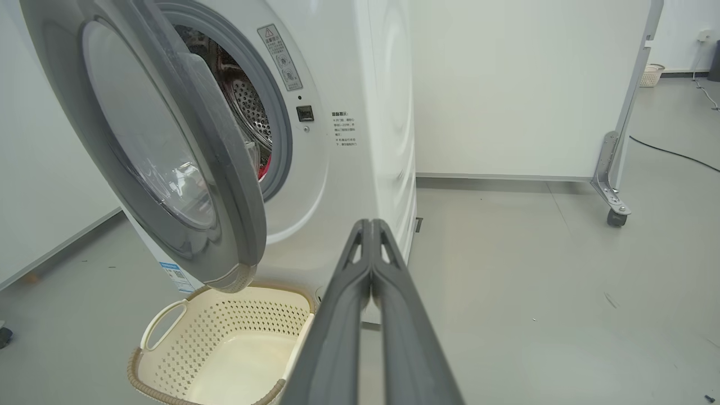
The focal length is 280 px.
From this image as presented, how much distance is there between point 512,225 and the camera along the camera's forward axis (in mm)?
795

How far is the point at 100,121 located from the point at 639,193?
1395 millimetres

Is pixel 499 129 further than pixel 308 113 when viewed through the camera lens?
Yes

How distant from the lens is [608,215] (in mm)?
745

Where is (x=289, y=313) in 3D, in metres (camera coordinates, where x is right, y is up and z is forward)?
(-0.143, -0.184, 0.553)

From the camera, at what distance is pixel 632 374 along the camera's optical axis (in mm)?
426

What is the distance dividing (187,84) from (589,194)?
110.2cm

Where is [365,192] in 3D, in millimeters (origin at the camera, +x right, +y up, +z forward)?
(8, 44, 393)

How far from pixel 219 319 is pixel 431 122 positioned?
808mm

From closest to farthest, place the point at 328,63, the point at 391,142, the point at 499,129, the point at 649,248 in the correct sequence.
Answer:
the point at 328,63 < the point at 391,142 < the point at 649,248 < the point at 499,129

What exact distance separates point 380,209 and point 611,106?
79.4cm

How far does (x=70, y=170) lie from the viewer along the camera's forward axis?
0.93 m

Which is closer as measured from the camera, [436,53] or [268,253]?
[268,253]

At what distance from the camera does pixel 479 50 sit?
0.74m

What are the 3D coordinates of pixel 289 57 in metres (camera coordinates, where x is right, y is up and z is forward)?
(-0.087, 0.204, 0.335)

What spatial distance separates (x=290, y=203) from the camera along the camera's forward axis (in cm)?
46.1

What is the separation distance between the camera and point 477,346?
0.51 meters

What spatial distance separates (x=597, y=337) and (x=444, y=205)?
549mm

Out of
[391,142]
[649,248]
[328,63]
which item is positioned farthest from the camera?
[649,248]

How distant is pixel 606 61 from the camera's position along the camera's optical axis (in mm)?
677

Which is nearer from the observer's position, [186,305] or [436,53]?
[186,305]

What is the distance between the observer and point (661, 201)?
783 millimetres

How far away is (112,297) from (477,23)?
1.26 meters
